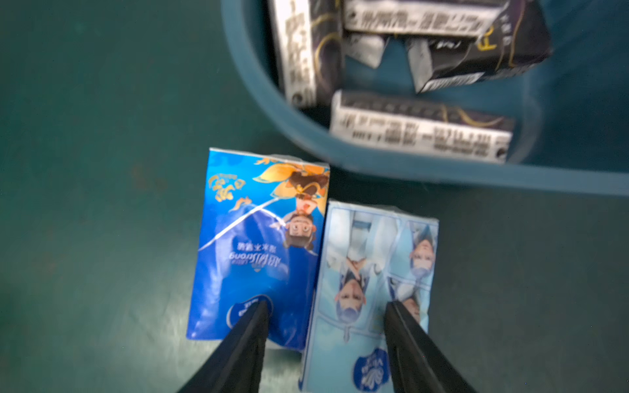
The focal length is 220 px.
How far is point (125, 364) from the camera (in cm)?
11.2
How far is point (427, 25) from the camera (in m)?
0.102
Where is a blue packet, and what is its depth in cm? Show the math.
Position in the image: (265, 193)
Opposite edges: (199, 243), (318, 258)
Apparent size = √((318 - 199)² + (258 - 243)²) = 120 px
True size ≈ 4.7 cm
Distance = focal length × true size / apparent size = 220 × 4.7 / 120 = 8.6 cm
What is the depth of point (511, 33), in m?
0.112
